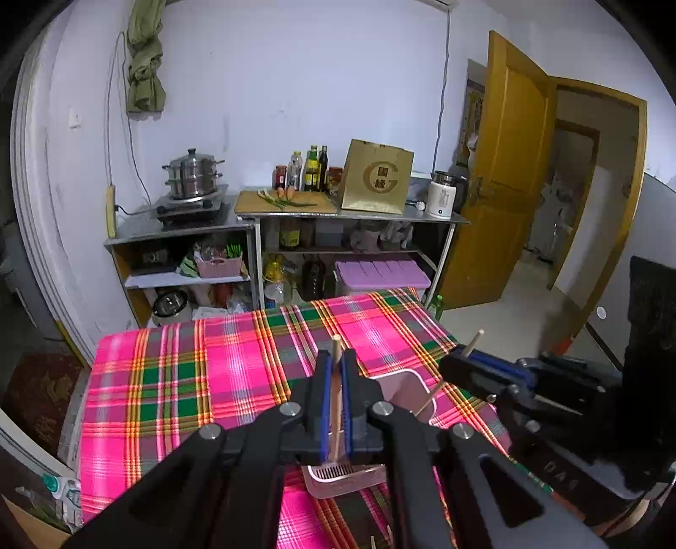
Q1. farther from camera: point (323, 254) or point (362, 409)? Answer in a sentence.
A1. Looking at point (323, 254) and point (362, 409), the one further back is point (323, 254).

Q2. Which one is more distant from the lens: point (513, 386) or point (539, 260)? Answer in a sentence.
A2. Given point (513, 386) and point (539, 260), the farther one from the lens is point (539, 260).

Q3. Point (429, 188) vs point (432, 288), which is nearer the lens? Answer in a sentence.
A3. Between point (429, 188) and point (432, 288), the one more in the foreground is point (429, 188).

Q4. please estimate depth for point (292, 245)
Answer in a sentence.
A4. Point (292, 245) sits 4.8 feet from the camera.

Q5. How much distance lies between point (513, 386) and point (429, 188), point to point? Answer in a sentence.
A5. Point (513, 386) and point (429, 188) are 4.3 feet apart.

